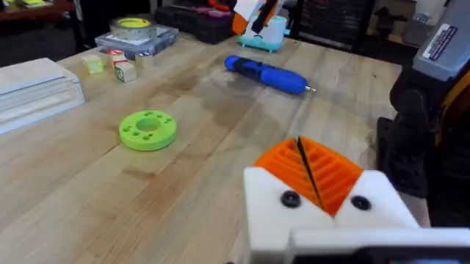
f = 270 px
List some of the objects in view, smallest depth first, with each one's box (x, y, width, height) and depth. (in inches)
1. green plastic ring: [119, 111, 58, 40], 17.5 in
2. wooden toy block: [115, 62, 22, 20], 21.7 in
3. wooden toy block: [82, 54, 22, 20], 22.5 in
4. blue electric screwdriver: [225, 55, 88, 39], 23.0 in
5. wooden toy block: [106, 50, 22, 20], 23.2 in
6. wooden toy block: [136, 52, 17, 17], 24.2 in
7. tape roll: [110, 17, 46, 23], 25.6 in
8. black tool case: [155, 6, 78, 38], 30.3 in
9. pink scissors: [169, 5, 62, 13], 31.8 in

